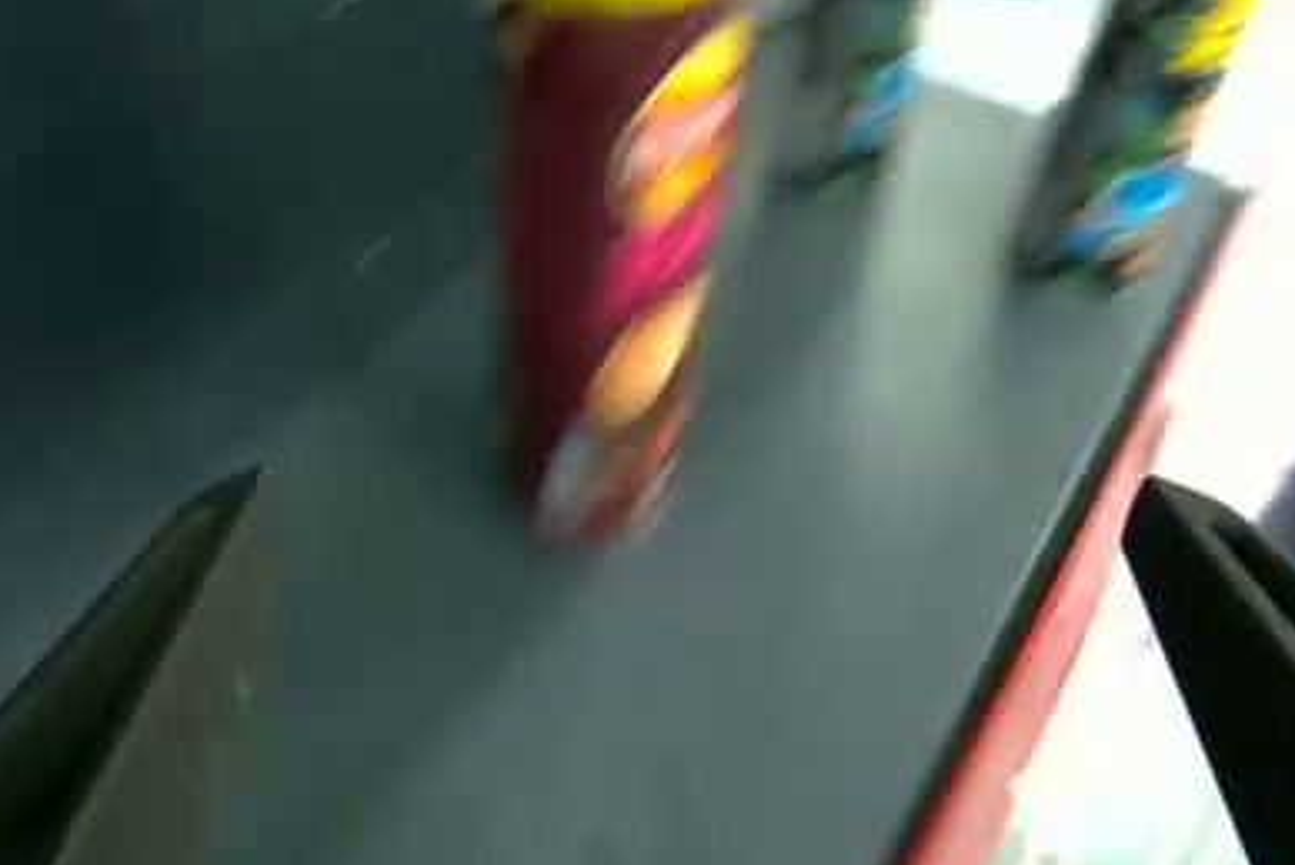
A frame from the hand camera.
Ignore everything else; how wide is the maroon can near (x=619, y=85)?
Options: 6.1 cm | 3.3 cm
6.1 cm
